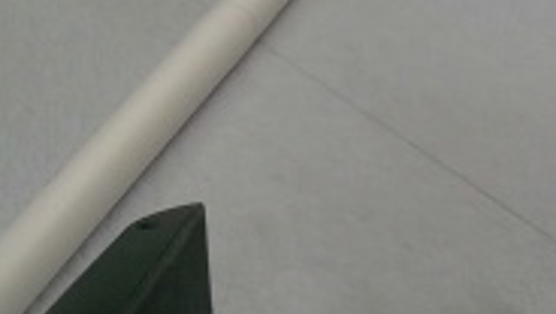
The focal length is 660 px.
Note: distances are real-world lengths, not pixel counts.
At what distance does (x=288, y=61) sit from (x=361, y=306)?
68 mm

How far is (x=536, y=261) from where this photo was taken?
0.418ft

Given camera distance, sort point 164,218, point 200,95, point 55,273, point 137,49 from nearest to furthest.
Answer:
point 164,218, point 55,273, point 200,95, point 137,49

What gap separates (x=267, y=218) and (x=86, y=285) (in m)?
0.067

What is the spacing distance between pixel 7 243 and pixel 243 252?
1.70 inches

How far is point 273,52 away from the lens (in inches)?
6.67

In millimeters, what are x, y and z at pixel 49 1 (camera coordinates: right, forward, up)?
(-60, 189, 41)

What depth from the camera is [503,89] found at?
6.14 inches

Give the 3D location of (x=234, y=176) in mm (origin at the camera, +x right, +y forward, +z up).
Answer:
(-9, 147, -5)

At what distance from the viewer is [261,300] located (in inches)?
5.04

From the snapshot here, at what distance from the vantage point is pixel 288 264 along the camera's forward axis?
0.434 ft

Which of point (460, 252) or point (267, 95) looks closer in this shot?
point (460, 252)

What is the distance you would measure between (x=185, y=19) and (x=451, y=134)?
0.077 metres

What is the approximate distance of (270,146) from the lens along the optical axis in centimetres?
15.1

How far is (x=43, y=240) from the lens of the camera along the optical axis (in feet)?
0.418

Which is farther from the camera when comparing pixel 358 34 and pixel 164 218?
pixel 358 34

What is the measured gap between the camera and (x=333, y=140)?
0.151 metres
